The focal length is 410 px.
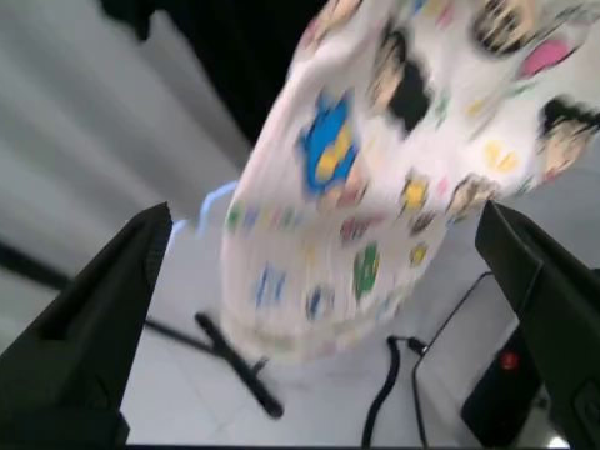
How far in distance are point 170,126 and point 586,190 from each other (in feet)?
3.83

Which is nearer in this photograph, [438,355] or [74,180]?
[438,355]

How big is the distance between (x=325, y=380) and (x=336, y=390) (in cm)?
4.0

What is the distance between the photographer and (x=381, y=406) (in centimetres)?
99.6

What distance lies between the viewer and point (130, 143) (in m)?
1.20

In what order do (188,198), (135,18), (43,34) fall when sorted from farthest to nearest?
(188,198) > (43,34) > (135,18)

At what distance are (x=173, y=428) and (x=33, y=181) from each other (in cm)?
78.1

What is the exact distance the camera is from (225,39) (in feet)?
2.37

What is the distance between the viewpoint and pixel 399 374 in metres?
1.02

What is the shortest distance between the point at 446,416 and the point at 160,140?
3.480 feet

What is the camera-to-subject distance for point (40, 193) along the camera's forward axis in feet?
3.62

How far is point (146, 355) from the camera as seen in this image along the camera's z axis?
1.27 m

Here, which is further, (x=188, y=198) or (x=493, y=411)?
(x=188, y=198)

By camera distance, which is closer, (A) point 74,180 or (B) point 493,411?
(B) point 493,411

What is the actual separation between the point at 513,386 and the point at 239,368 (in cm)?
69.2

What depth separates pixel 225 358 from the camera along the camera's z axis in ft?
3.71

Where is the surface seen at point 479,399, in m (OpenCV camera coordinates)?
(0.321, 0.313, 0.731)

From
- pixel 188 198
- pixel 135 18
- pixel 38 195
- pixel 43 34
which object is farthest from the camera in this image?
pixel 188 198

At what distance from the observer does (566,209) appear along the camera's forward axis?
40.63 inches

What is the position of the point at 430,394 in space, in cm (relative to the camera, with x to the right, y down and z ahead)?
(24.2, 31.4, 75.7)

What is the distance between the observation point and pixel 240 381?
1.14 meters

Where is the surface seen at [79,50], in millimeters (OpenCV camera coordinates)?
(-537, -425, 974)

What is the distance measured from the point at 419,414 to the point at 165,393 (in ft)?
2.53
